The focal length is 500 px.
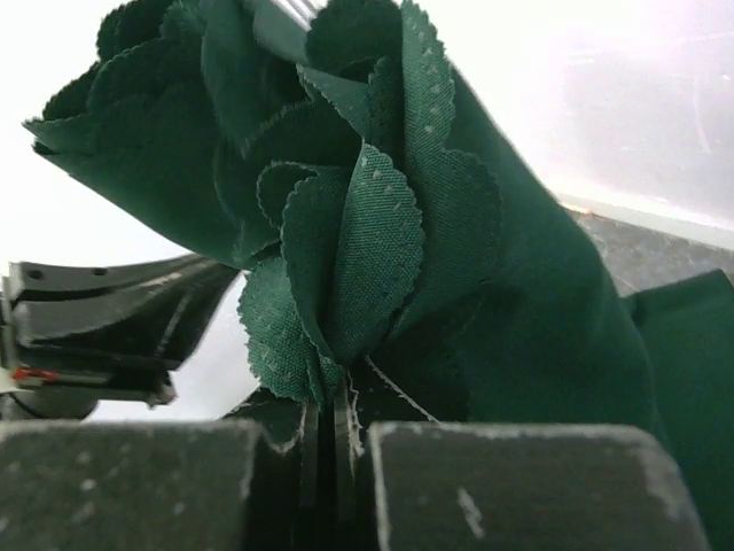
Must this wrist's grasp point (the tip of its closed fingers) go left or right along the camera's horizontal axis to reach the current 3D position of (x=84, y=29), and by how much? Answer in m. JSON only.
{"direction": "left", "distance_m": 0.429}

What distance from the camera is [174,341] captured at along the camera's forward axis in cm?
28.8

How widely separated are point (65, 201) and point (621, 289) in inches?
32.92

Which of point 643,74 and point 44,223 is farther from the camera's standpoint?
point 44,223

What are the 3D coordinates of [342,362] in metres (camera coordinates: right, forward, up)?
(-0.005, 0.107, -0.019)

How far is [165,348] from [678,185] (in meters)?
0.54

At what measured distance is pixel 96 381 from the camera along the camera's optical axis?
258 millimetres

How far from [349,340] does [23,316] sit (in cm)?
20.8

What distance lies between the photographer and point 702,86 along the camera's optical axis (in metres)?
0.42

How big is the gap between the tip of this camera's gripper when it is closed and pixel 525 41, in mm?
496

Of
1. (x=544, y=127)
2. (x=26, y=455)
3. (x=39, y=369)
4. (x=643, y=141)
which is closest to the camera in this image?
(x=26, y=455)

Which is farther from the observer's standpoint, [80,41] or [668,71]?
[80,41]

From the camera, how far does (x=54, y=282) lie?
251 mm

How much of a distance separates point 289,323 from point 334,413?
26 mm

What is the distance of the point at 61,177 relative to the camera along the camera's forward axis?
786mm

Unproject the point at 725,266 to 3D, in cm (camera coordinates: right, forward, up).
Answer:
(35.6, 51.4, 0.9)

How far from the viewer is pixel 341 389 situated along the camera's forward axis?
0.09m

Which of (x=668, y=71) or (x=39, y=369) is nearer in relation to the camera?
(x=39, y=369)

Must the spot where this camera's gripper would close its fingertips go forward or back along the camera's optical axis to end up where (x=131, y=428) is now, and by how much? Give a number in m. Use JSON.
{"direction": "back", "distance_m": 0.115}

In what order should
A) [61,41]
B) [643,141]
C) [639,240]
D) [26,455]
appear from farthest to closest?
[61,41], [639,240], [643,141], [26,455]

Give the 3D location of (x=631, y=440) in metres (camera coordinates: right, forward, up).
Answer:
(0.018, 0.035, -0.011)

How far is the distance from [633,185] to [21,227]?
2.992 feet

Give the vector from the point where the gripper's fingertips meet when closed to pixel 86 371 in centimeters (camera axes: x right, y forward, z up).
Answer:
(-13.5, 10.0, -3.3)

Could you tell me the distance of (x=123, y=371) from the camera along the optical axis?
27.0cm

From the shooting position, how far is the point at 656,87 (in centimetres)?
45.3

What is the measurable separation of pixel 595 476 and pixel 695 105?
0.51 metres

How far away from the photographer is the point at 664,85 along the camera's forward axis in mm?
444
